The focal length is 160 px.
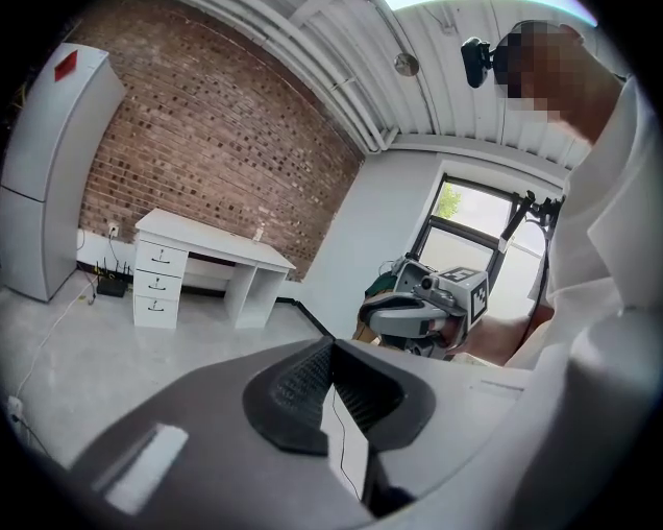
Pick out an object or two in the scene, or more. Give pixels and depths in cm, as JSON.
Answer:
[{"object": "desk", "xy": [212, 237], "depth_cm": 102.2}]

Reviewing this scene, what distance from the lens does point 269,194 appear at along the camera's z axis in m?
1.51

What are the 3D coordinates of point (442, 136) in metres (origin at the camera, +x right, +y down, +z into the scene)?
(1.391, -1.616, 1.382)

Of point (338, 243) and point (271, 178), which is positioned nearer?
point (271, 178)

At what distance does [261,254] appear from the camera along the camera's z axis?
4.341 ft

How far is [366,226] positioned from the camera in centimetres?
198.3

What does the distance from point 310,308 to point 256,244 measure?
3.925 ft

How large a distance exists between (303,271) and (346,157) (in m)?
1.75

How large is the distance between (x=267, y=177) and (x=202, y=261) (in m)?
1.03

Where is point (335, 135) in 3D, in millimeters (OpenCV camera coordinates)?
(44, -1642, 1648)

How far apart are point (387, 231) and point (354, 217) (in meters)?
0.51

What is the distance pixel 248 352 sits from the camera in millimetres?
1142

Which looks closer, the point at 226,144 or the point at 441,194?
the point at 226,144

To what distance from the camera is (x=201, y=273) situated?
1.25 m

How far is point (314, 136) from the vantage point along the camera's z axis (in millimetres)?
1502

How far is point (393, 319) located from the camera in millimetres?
163

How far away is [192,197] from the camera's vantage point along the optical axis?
1.04 meters

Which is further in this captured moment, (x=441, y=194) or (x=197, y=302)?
(x=441, y=194)
